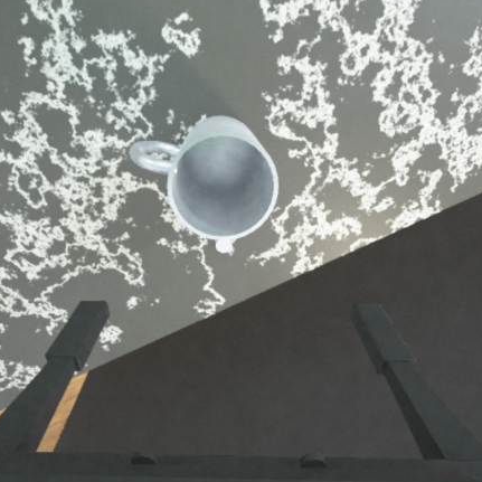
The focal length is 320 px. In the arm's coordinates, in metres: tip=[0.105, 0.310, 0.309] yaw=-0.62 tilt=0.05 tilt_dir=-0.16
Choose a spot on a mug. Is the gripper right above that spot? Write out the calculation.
Mug: pixel (216, 178)
Spot straight below the gripper: (220, 171)
Error right in the image ≈ -0.004 m
Error up in the image ≈ -0.007 m
Image right, in the arm's axes = (cos(yaw), sin(yaw)) = (cos(-0.62), sin(-0.62)) = (0.814, -0.581)
Image up, in the arm's axes = (-sin(yaw), cos(yaw)) = (0.581, 0.814)
Move = error right × image right + error up × image up = -0.004 × (0.814, -0.581) + (-0.007) × (0.581, 0.814) = (-0.007, -0.003) m
New position = tip + move = (0.105, 0.310) + (-0.007, -0.003) = (0.098, 0.307) m
Length of the move = √((-0.007)² + (-0.003)²) = 0.008 m
Lined up (within 0.02 m)? 0.008 < 0.02, so yes
